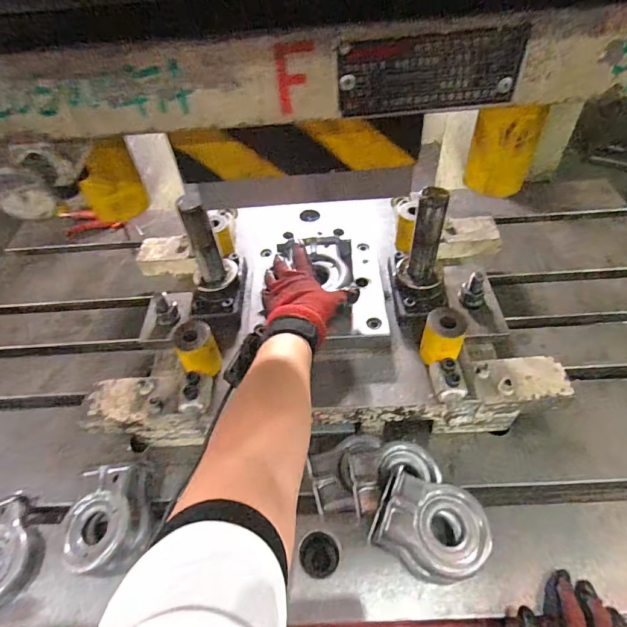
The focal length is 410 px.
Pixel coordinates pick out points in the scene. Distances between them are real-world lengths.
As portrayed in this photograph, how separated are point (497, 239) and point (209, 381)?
546 millimetres

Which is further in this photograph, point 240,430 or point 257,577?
point 240,430

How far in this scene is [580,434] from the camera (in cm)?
59.4

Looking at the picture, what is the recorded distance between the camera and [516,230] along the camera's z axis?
2.964 feet

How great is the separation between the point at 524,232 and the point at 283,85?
825 mm

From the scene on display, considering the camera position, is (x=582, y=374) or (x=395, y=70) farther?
(x=582, y=374)

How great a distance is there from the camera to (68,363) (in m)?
0.72

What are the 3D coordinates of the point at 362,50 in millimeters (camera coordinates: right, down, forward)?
(25, -138, 216)

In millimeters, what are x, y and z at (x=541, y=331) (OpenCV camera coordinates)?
(381, 31, 689)

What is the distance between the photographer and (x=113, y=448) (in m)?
0.61

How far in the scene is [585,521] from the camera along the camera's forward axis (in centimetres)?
51.6

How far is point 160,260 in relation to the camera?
30.35 inches

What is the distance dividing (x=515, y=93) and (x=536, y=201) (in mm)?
831

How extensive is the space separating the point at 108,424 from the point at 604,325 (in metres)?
0.79

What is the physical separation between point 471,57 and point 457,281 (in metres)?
0.49

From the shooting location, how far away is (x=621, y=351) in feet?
2.26

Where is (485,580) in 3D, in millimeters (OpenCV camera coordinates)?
(206, 320, 495)

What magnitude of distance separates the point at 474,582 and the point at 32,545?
1.836 feet

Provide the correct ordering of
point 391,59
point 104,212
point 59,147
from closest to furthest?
1. point 391,59
2. point 59,147
3. point 104,212

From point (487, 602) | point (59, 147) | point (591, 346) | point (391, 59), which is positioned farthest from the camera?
point (591, 346)

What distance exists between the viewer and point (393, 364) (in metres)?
0.56

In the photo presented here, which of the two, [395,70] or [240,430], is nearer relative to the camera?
[395,70]

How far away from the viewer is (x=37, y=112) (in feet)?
0.78
